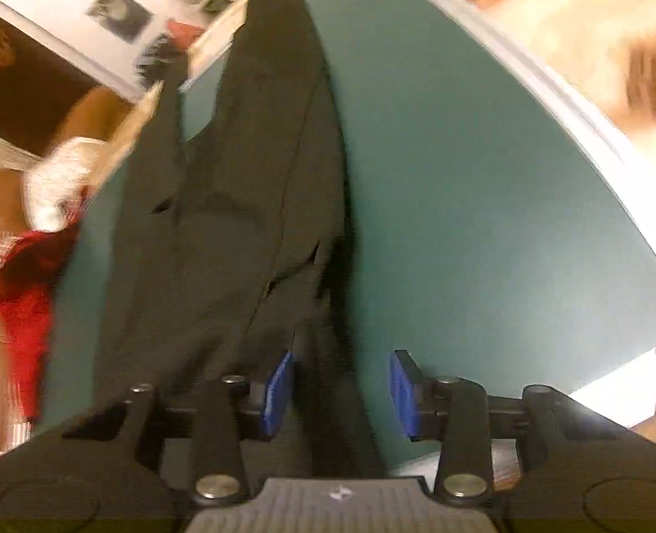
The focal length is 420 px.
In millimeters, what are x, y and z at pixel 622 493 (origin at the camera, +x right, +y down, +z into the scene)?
(46, 35, 46)

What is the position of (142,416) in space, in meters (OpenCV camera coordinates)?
(-0.038, 0.030, 0.076)

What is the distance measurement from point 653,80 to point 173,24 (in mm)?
2420

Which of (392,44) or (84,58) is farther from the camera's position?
(84,58)

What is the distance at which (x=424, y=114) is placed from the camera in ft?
0.799

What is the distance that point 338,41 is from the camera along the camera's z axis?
13.80 inches

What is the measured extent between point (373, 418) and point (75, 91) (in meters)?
3.032

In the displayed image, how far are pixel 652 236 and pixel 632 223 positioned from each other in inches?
0.45

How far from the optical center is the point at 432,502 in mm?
53

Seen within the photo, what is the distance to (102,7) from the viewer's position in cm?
183.9

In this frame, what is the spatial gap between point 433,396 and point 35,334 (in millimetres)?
699

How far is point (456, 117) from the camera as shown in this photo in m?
0.227

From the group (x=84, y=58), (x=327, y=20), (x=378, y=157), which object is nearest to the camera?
(x=378, y=157)

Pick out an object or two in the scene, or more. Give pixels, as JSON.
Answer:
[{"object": "trousers", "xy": [238, 174]}]

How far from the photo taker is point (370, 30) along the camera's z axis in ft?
1.066

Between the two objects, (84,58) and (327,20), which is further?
(84,58)

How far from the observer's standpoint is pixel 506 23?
23.8 cm

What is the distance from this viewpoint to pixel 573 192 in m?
0.166
